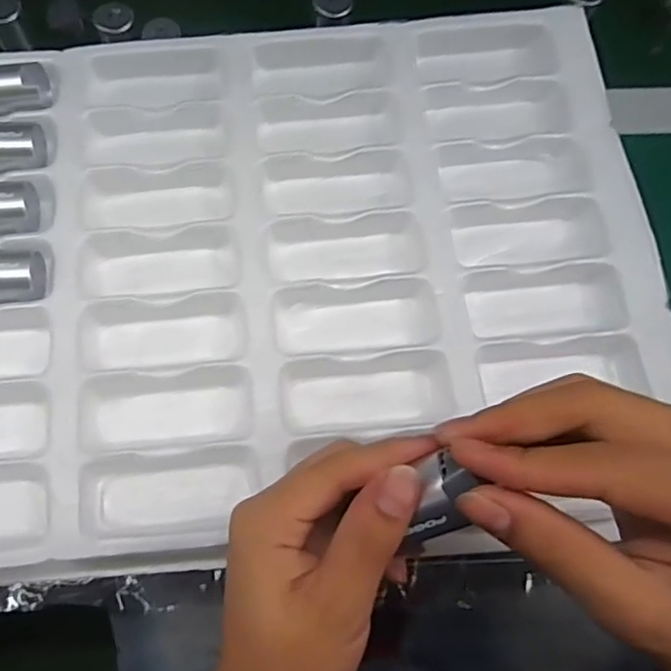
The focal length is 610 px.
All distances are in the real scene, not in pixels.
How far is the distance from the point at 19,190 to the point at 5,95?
7.2 centimetres

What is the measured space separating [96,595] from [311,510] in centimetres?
15.3

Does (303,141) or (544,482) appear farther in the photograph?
(303,141)

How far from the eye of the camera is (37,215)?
13.91 inches

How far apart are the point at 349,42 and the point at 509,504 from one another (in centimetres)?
31.6

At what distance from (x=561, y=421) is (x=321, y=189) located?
21.8cm

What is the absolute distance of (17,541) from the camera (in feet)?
0.943

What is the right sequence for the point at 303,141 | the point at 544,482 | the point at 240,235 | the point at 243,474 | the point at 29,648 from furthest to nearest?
the point at 29,648, the point at 303,141, the point at 240,235, the point at 243,474, the point at 544,482

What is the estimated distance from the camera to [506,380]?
1.178 ft

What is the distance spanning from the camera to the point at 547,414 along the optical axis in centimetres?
23.1

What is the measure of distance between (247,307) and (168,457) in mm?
93

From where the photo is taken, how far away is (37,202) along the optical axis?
1.157 ft

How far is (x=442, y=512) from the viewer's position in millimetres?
237

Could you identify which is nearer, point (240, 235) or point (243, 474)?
point (243, 474)

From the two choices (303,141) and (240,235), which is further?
(303,141)

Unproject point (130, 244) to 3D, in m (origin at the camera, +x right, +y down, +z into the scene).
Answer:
(-0.128, -0.056, 0.361)

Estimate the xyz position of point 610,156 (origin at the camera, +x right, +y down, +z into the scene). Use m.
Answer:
(0.163, -0.109, 0.396)

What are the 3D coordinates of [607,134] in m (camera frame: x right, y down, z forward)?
(0.163, -0.123, 0.400)

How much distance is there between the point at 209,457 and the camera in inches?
12.63

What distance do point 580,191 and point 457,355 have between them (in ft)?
0.447

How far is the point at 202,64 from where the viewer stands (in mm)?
398

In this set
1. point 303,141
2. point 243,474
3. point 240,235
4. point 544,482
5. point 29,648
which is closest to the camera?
point 544,482

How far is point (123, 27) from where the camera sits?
17.50 inches
